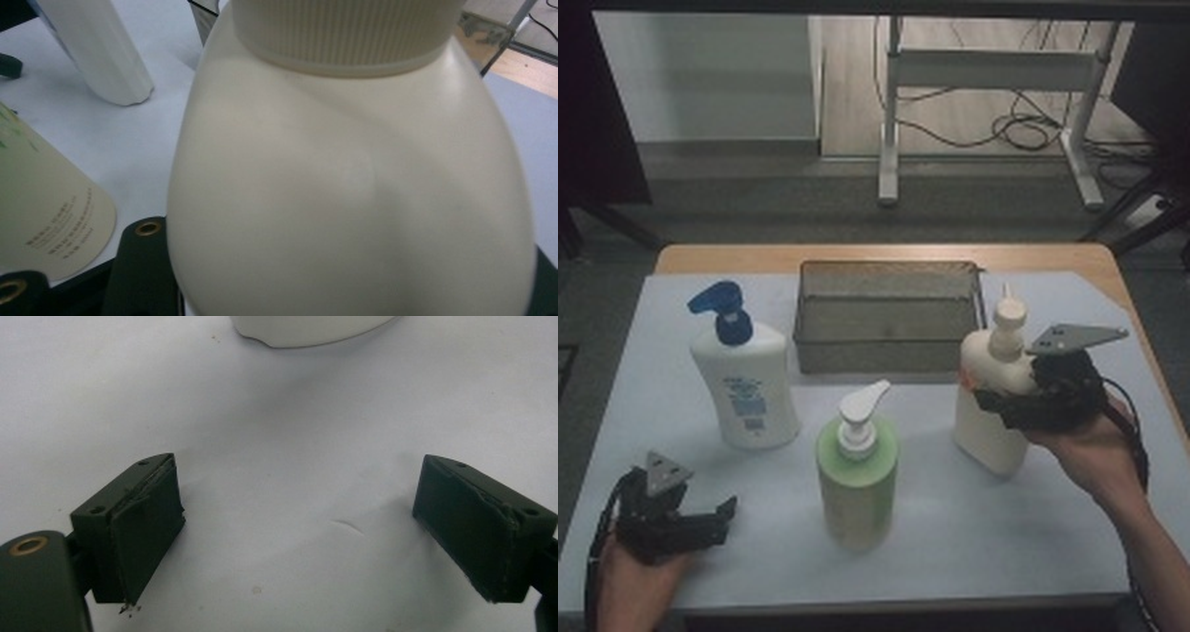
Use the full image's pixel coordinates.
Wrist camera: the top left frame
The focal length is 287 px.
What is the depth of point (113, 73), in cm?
27.2
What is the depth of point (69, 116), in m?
0.30
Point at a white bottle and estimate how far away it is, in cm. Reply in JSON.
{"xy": [99, 53], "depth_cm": 25.5}
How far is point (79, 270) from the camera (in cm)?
21.1
